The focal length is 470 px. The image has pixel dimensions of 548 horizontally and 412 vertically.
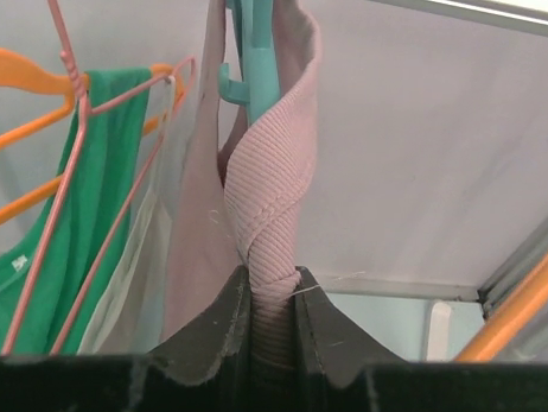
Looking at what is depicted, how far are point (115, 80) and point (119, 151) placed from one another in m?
0.06

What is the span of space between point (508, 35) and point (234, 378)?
0.47 metres

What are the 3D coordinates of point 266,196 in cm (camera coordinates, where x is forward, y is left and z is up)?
(12.3, 0.2, 0.2)

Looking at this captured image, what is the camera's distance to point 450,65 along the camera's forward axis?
0.47 m

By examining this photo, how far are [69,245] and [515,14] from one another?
0.34 m

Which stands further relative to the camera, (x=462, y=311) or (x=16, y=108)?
(x=462, y=311)

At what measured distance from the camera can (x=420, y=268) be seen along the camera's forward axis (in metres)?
0.75

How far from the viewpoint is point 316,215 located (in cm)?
63.6

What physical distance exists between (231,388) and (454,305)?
748mm

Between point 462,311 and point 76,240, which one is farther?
point 462,311

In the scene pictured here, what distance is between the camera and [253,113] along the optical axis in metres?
0.14

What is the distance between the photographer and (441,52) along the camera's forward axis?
0.45 metres

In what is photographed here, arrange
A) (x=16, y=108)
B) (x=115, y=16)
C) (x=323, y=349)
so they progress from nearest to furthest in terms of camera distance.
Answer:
(x=323, y=349), (x=115, y=16), (x=16, y=108)

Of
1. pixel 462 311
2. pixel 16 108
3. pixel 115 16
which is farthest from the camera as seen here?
pixel 462 311

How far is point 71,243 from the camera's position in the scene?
0.37m

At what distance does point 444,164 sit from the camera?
56.8 centimetres

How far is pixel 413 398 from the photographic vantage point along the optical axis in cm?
3.2

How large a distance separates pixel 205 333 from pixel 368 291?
2.246 feet

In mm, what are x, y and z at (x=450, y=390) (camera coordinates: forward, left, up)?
(33, -13, -13)

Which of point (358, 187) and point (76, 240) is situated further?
point (358, 187)

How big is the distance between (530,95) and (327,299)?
48.8 cm

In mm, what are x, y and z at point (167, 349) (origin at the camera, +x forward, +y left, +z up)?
(81, 19, -25)

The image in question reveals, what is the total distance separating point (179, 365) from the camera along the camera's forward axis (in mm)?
72
